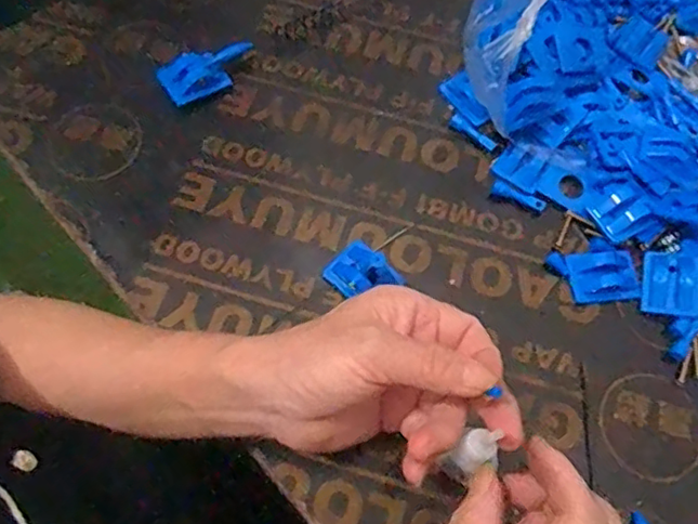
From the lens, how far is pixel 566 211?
0.44 metres

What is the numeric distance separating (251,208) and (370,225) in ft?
0.27

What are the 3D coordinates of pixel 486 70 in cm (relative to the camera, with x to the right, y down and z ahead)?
(8.3, -11.5, 38.8)

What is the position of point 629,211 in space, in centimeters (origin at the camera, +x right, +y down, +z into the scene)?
(18.9, -3.4, 43.3)

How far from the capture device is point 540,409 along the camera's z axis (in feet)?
1.27

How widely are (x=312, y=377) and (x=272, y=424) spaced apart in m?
0.04

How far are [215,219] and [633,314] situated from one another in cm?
28.2

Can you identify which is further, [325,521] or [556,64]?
[556,64]

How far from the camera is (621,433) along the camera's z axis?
0.39 metres

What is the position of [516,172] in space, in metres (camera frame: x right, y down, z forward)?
(0.117, -0.062, 0.450)

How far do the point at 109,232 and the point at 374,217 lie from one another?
0.583 ft

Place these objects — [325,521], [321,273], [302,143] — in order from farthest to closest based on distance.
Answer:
[302,143]
[321,273]
[325,521]

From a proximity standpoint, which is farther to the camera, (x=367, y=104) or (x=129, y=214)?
(x=367, y=104)

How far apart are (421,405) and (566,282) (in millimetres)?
151

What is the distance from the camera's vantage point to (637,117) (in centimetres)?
46.4

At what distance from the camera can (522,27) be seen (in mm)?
374

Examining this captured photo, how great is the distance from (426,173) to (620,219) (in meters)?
0.13

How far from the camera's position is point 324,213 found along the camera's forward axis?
1.434ft

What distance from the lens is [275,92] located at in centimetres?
47.8

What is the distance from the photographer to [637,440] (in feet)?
1.26

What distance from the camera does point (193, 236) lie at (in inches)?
16.80

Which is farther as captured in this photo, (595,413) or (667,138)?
(667,138)

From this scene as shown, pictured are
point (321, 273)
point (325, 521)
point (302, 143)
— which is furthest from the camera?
point (302, 143)
